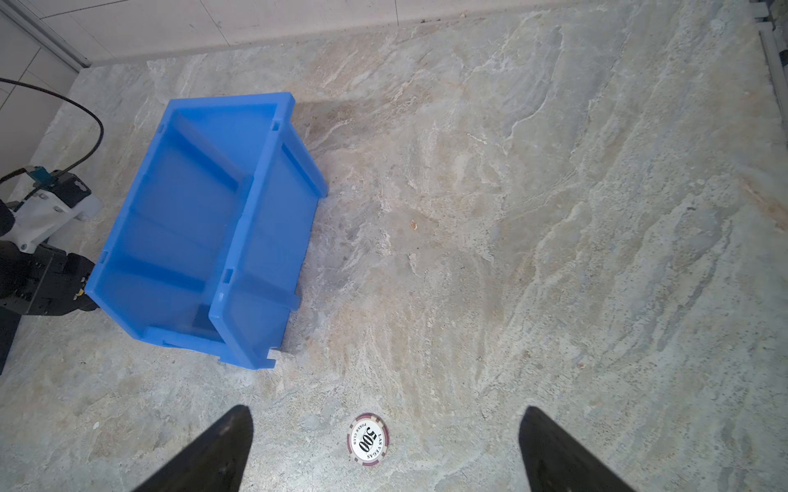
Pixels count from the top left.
Query: Would pulling the bin seen at (193,281) to the right bring it closer to the centre of the photo?
Result: Yes
Query: Which would hide a smaller part of the camera image when carried close to the lens, the poker chip seen at (367,436) or the bin seen at (193,281)?
Result: The poker chip
